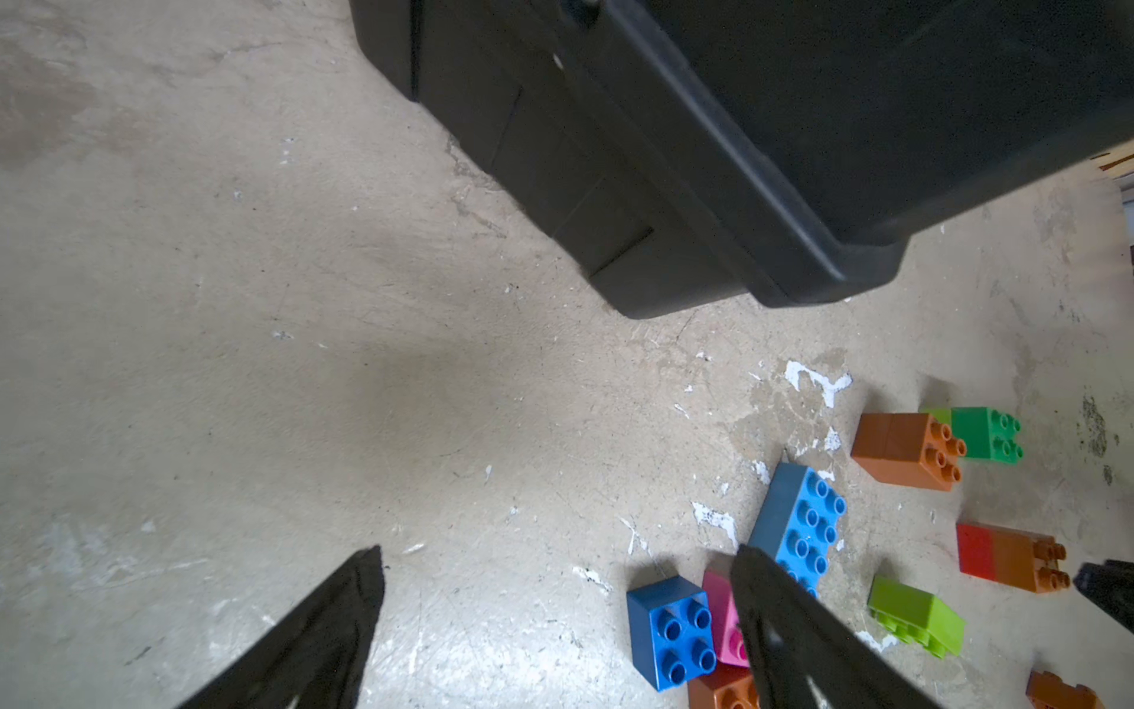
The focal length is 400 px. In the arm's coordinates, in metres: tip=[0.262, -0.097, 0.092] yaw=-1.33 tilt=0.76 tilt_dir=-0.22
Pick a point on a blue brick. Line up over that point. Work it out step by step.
Blue brick: at (672, 632)
Where the gripper would land: (489, 511)
Offset right in the picture ≈ 0.077 m
Offset up in the picture ≈ -0.049 m
Picture right, in the arm's axes = (cos(yaw), sin(yaw)) = (cos(-1.33), sin(-1.33)) = (0.238, -0.971)
Picture up, in the arm's axes = (-sin(yaw), cos(yaw)) = (0.971, 0.238)
Move = offset right × picture right + offset up × picture up = 0.077 × (0.238, -0.971) + (-0.049) × (0.971, 0.238) = (-0.029, -0.086) m
Target = tip + move = (0.262, -0.097) + (-0.029, -0.086) = (0.233, -0.183) m
Distance to move = √((-0.029)² + (-0.086)²) = 0.091 m
Lined up before the move (within 0.02 m)? 0.091 ≥ 0.02, so no
